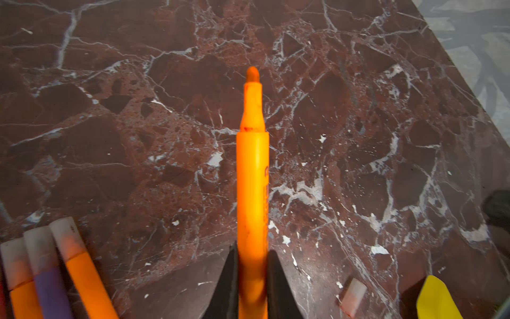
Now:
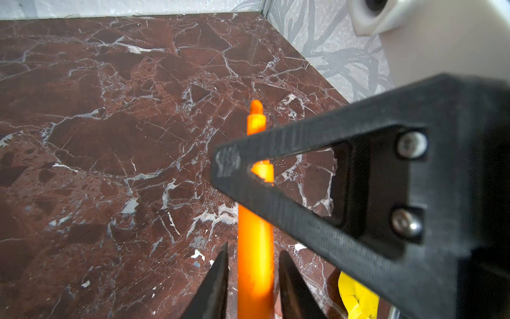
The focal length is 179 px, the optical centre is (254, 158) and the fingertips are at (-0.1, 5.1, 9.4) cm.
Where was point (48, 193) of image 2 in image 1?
[148, 128]
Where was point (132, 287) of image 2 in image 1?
[212, 238]
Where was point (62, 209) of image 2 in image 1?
[158, 147]
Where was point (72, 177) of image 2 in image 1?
[167, 117]
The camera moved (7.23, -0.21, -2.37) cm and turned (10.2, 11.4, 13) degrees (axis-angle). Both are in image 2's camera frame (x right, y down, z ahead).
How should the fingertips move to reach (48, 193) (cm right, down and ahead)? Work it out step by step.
Same point in image 1: (148, 128)
Lens distortion: small
With the camera's turn undone = (148, 128) rotated by (-10.2, -11.4, -13) degrees = (92, 191)
Parallax in x = 92 - 48 = 44 px
Pixels from centre = 92 - 254 = -162 px
Depth = (focal length * move right - pixels from centre * move ahead) / parallax = (179 * 7.23 - (-162) * (-2.37)) / 44 = (1294.17 - 383.94) / 44 = 910.23 / 44 = 20.7 cm
Right of the camera: about -23.8 cm
Down from the camera: about 3.8 cm
Offset = (right, down, depth) - fingertips = (-23.8, 3.8, 20.7) - (-0.1, 5.1, 9.4) = (-23.7, -1.3, 11.3) cm
Between the fingers? no
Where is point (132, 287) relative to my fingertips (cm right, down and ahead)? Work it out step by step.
Same point in image 1: (212, 238)
Lens distortion: small
With the camera's turn undone = (212, 238) rotated by (-10.2, -11.4, -13) degrees = (192, 300)
Parallax in x = 192 - 132 = 60 px
Pixels from centre = 192 - 254 = -62 px
Depth = (focal length * move right - pixels from centre * move ahead) / parallax = (179 * 7.23 - (-62) * (-2.37)) / 60 = (1294.17 - 146.94) / 60 = 1147.23 / 60 = 19.1 cm
Right of the camera: about -13.1 cm
Down from the camera: about 12.9 cm
Offset = (right, down, depth) - fingertips = (-13.1, 12.9, 19.1) - (-0.1, 5.1, 9.4) = (-13.0, 7.8, 9.7) cm
Between the fingers? no
